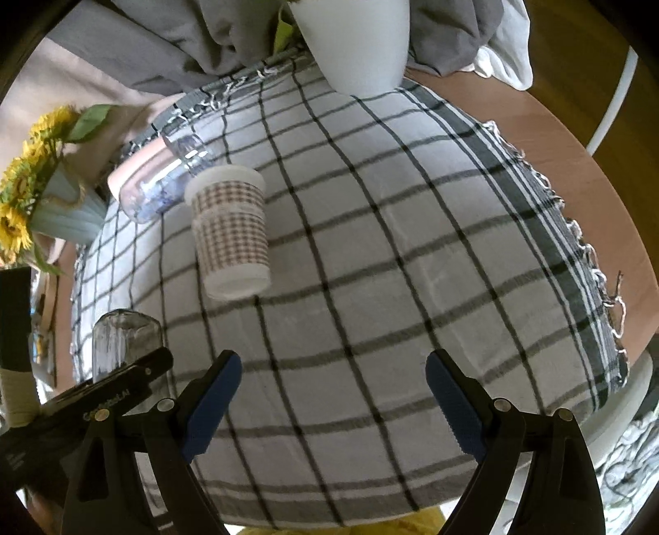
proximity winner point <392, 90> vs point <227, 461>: point <227, 461>
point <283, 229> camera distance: 0.214 meters
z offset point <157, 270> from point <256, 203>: 0.048 meters
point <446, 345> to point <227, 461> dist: 0.198 meters
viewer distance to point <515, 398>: 0.133 meters
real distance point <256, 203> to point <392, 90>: 0.229 meters
